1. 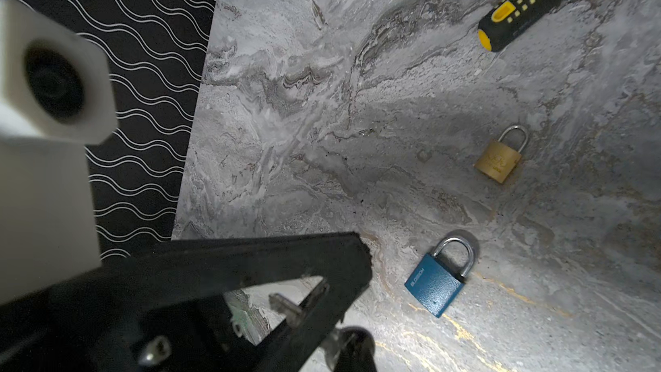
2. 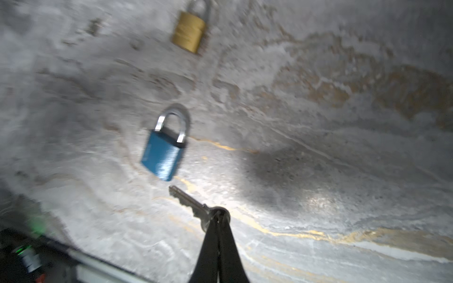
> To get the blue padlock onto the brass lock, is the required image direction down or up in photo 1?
up
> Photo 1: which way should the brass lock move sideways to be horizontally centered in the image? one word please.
left
